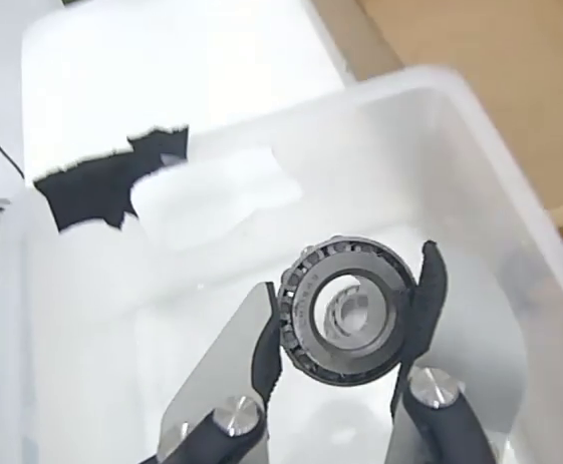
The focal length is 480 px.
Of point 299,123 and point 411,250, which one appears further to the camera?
point 411,250

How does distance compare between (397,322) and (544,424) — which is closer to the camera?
(397,322)

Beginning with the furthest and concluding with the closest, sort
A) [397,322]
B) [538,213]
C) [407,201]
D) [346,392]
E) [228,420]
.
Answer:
1. [407,201]
2. [346,392]
3. [538,213]
4. [397,322]
5. [228,420]

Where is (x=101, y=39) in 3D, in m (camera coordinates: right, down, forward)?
(-0.154, -0.163, 0.436)

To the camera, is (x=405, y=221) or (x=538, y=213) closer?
(x=538, y=213)

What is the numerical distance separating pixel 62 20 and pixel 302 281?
1.457 ft

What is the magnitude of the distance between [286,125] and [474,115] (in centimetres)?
7.5

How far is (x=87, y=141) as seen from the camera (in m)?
0.369

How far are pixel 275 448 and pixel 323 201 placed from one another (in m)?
0.123

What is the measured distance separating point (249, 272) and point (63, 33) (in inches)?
12.39

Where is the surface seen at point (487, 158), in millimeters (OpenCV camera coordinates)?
(74, -27, 174)

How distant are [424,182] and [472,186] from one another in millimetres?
51

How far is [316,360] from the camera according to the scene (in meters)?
0.126

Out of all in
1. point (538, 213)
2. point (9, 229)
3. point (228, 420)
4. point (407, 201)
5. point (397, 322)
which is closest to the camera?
point (228, 420)

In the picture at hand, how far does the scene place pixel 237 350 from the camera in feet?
0.347

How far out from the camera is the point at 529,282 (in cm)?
16.0

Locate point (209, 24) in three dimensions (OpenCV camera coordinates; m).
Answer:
(-0.061, -0.171, 0.419)

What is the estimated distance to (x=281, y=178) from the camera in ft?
0.732

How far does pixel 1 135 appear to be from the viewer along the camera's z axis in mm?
1381

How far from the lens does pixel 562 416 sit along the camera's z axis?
156mm

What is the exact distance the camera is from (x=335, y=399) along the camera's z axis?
0.754 feet

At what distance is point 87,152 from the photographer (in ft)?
1.189

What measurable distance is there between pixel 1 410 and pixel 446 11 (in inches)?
14.55
